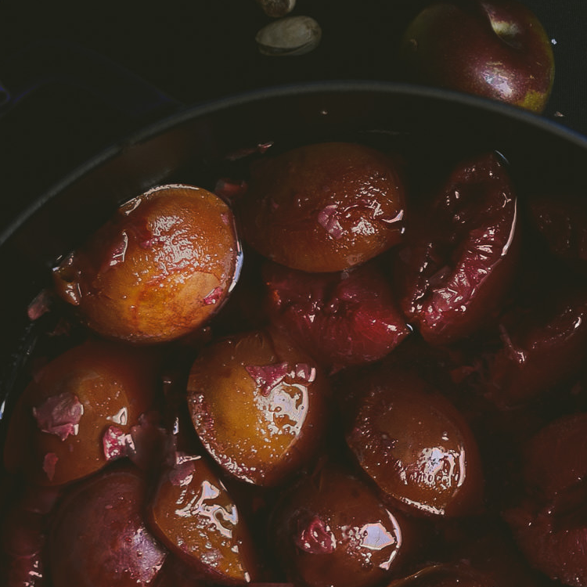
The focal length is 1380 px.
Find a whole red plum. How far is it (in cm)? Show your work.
Position in the image: (482, 50)
Edges: (405, 32), (554, 68)
Size in pixels = √((554 - 405)² + (68 - 32)²) = 153 px
True size ≈ 4.3 cm
Depth = focal length · true size / size in pixels = 1380 · 4.3 / 153 = 38.8 cm
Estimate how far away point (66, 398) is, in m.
0.370
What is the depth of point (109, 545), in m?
0.365
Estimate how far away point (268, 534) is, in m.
0.371
